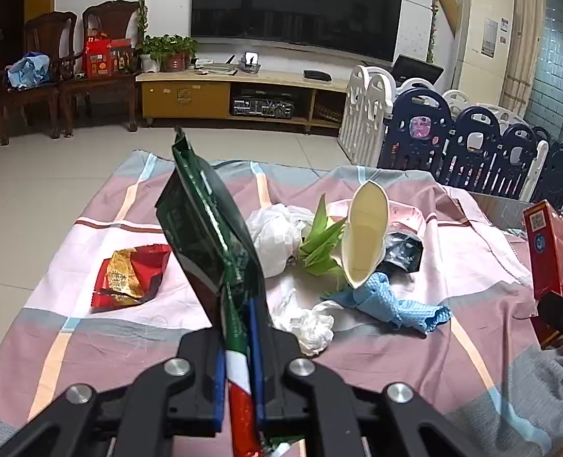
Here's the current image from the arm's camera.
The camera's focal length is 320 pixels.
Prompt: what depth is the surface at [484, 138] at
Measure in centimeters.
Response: 143.3 cm.

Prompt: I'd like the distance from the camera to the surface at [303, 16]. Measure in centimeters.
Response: It's roughly 208.9 cm from the lens.

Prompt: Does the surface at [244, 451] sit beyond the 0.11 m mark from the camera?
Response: No.

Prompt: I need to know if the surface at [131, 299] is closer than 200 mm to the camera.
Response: No.

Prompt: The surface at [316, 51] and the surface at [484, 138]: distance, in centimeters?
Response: Straight line: 149.2 cm.

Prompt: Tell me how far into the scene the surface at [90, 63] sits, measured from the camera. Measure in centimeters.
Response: About 167.5 cm from the camera.

